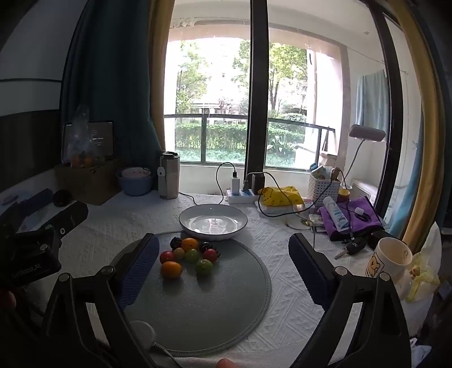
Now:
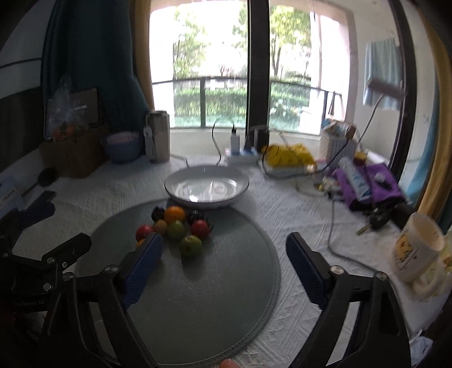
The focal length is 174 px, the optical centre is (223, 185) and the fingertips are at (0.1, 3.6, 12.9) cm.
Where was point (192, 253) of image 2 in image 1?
[205, 272]
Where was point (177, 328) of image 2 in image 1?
[194, 325]
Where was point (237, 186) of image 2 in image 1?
[238, 223]
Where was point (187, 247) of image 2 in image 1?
[202, 268]
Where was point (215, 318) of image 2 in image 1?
[223, 317]
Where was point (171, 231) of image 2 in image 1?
[188, 256]
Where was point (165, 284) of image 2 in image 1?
[184, 294]
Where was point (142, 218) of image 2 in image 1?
[161, 246]
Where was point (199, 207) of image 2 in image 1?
[208, 238]
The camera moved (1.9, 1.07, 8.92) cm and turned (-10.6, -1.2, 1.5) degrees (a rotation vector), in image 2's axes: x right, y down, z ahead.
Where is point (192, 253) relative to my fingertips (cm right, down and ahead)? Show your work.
Same point in image 1: (205, 272)
Lens distortion: small
Without the rotation = (205, 272) rotated by (10.6, 1.2, -1.5) degrees = (212, 235)
Parallax in x = 212 − 192 = 20 px
Pixels from centre = 212 − 223 = -11 px
Depth = (focal length × move right − pixels from centre × move ahead) / parallax = (174 × 1.9 − (-11) × 8.92) / 20 = (330.6 − (-98.12)) / 20 = 428.72 / 20 = 21.4 cm
Right of the camera ≈ -4.1 cm
Down from the camera ≈ 8.9 cm
From the fingertips = (right, down, depth) − fingertips = (-4.1, 8.9, 21.4) − (0.1, 3.6, 12.9) = (-4.2, 5.3, 8.5) cm
Between the fingers? no
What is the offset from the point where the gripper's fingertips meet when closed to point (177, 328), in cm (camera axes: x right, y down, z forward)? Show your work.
Same point in image 1: (194, 325)
Lens distortion: noticeable, but triangulation still works here
Without the rotation = (194, 325) rotated by (10.6, 1.2, -1.5) degrees = (204, 279)
Parallax in y = 279 − 328 = -49 px
Pixels from centre = 279 − 185 = 94 px
Depth = (focal length × move down − pixels from centre × move ahead) / parallax = (174 × 1.07 − 94 × 8.92) / (-49) = (186.18 − 838.48) / (-49) = -652.3 / (-49) = 13.3 cm
Right of the camera ≈ -4.9 cm
Down from the camera ≈ 15.2 cm
From the fingertips = (right, down, depth) − fingertips = (-4.9, 15.2, 13.3) − (0.1, 3.6, 12.9) = (-5.0, 11.6, 0.4) cm
Between the fingers? no
